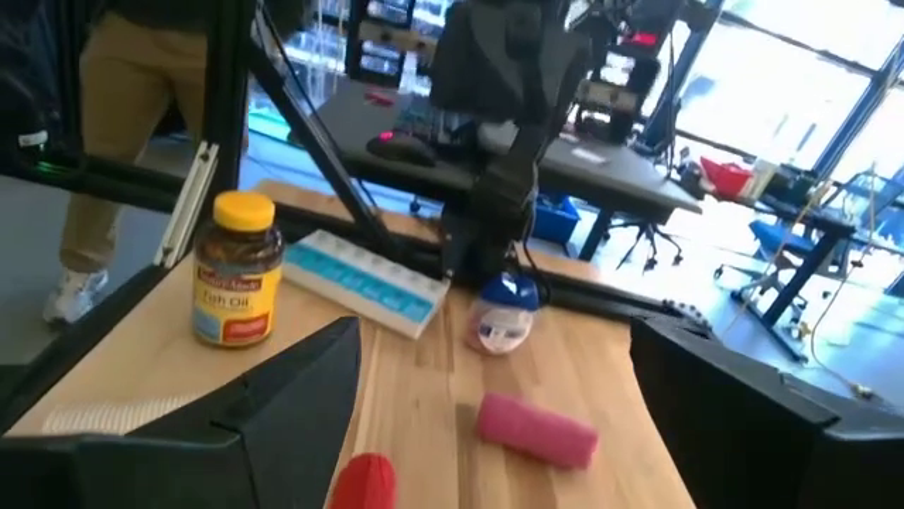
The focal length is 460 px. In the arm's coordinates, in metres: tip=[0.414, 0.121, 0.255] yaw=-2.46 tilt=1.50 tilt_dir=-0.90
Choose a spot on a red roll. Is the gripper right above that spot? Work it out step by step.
Red roll: pixel (531, 430)
Where the gripper would land: below the picture
Offset right in the picture ≈ 0.113 m
Offset up in the picture ≈ 0.216 m
Picture right, in the arm's axes = (cos(yaw), sin(yaw)) = (cos(-2.46), sin(-2.46)) = (-0.777, -0.630)
Picture up, in the arm's axes = (-sin(yaw), cos(yaw)) = (0.630, -0.777)
Move = offset right × picture right + offset up × picture up = 0.113 × (-0.777, -0.630) + 0.216 × (0.630, -0.777) = (0.048, -0.239) m
Goal = tip + move = (0.414, 0.121) + (0.048, -0.239) = (0.462, -0.118) m
Distance to move = √(0.048² + (-0.239)²) = 0.244 m
Lined up (within 0.02 m)? 0.244 ≥ 0.02, so no
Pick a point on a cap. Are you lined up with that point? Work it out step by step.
Cap: pixel (243, 207)
Where the gripper would land: below the picture
Offset right in the picture ≈ -0.173 m
Offset up in the picture ≈ 0.271 m
Picture right, in the arm's axes = (cos(yaw), sin(yaw)) = (cos(-2.46), sin(-2.46)) = (-0.777, -0.630)
Picture up, in the arm's axes = (-sin(yaw), cos(yaw)) = (0.630, -0.777)
Move = offset right × picture right + offset up × picture up = -0.173 × (-0.777, -0.630) + 0.271 × (0.630, -0.777) = (0.305, -0.102) m
Goal = tip + move = (0.414, 0.121) + (0.305, -0.102) = (0.719, 0.019) m
Distance to move = √(0.305² + (-0.102)²) = 0.322 m
Lined up (within 0.02 m)? 0.322 ≥ 0.02, so no
